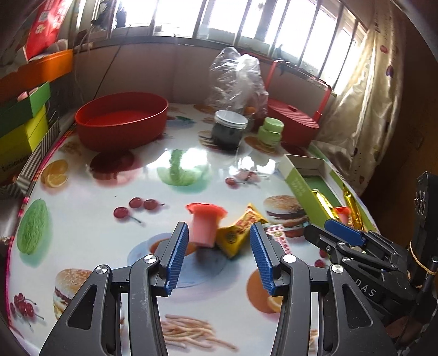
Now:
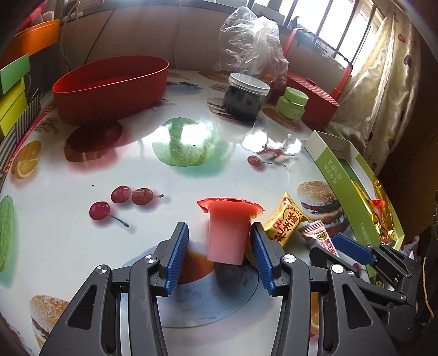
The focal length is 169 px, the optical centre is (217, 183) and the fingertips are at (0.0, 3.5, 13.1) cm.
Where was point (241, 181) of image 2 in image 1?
[219, 196]
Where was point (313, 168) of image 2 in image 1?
[282, 185]
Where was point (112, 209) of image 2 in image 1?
[130, 212]
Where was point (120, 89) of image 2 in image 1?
[131, 127]
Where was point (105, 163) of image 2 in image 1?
[123, 181]
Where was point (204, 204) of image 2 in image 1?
[190, 208]
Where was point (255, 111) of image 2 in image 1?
[237, 141]
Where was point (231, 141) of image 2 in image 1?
[215, 167]
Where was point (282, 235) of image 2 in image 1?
[242, 230]
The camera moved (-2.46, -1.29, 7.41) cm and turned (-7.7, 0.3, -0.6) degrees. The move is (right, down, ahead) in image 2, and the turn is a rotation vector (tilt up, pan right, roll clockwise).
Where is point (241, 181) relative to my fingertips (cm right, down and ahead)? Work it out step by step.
In image 1: (219, 196)
Lens distortion: small
Without the rotation = (219, 196) rotated by (7.7, -0.3, 0.6) degrees = (218, 173)
Shift in x = 218 - 241 = -23 px
Pixels from centre = 218 - 217 = 1 px
Depth = (focal length * move right - pixels from centre * move ahead) / shift = (169 * (-2.46) - 1 * 7.41) / (-23) = (-415.74 - 7.41) / (-23) = -423.15 / (-23) = 18.4 cm
Right of the camera = (x - centre x) * depth / focal length = (241 - 217) * 18.4 / 169 = 2.6 cm
Down from the camera = (y - centre y) * depth / focal length = (181 - 183) * 18.4 / 169 = -0.2 cm
Offset = (right, down, depth) - fingertips = (2.6, -0.2, 18.4) - (0.0, 3.5, 13.1) = (2.6, -3.7, 5.3) cm
Between the fingers? no
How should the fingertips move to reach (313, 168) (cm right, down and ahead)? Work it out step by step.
In image 1: (282, 185)
Lens distortion: too large to triangulate
Estimated depth ≈ 22.9 cm
Right of the camera ≈ 14.8 cm
Down from the camera ≈ -2.4 cm
Offset = (right, down, depth) - fingertips = (14.8, -2.4, 22.9) - (0.0, 3.5, 13.1) = (14.8, -5.9, 9.8) cm
Between the fingers? no
